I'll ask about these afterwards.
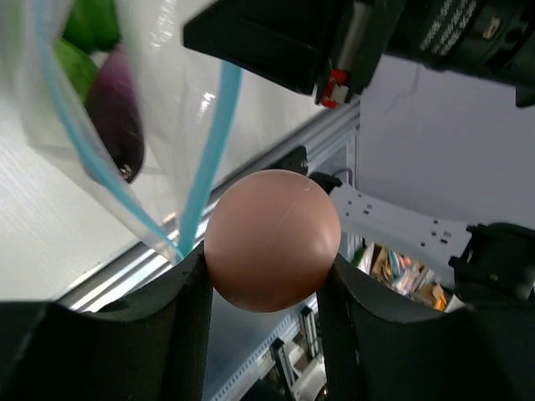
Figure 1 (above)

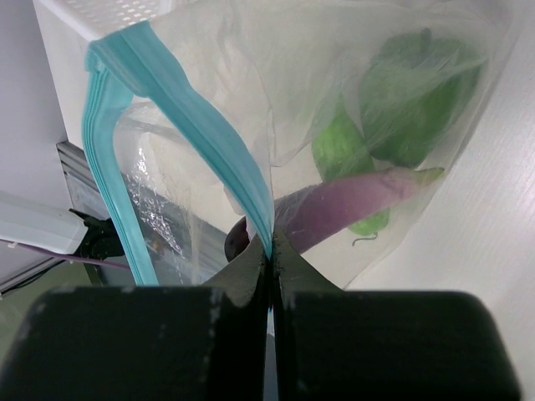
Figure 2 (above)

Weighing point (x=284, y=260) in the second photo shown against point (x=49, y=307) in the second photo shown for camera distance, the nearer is point (x=49, y=307) in the second photo shown.
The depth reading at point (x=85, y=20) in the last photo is thirty-five centimetres.
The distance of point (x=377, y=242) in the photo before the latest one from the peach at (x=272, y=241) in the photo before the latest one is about thirty-seven centimetres.
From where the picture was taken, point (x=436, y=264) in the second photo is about thirty-three centimetres away.
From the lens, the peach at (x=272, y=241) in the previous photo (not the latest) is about eleven centimetres away.
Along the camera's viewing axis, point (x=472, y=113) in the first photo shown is sixty centimetres out.
